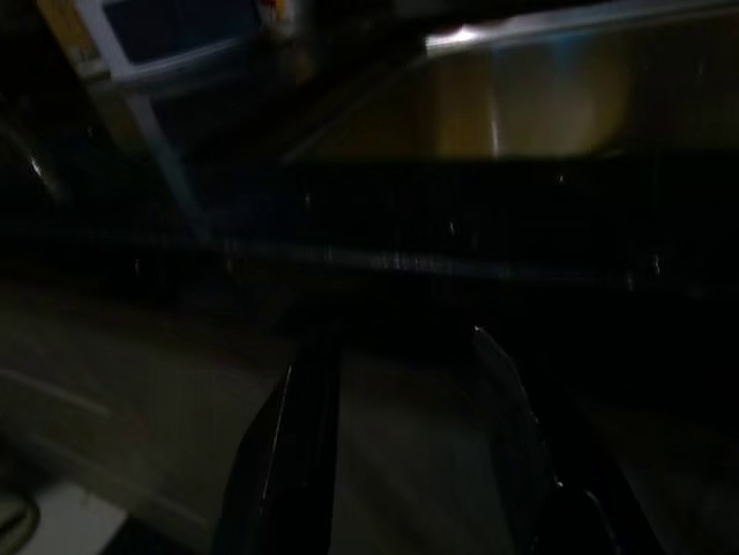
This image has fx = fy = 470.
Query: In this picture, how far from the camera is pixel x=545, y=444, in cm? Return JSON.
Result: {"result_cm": 7.4}
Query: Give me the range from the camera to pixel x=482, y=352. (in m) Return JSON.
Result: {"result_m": 0.101}
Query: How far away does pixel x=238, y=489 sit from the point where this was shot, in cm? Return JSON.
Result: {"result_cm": 6.9}
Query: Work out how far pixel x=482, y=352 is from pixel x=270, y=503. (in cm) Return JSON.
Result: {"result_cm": 5.4}
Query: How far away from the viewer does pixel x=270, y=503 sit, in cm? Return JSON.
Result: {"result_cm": 6.5}
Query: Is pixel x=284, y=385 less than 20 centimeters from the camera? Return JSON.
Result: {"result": true}
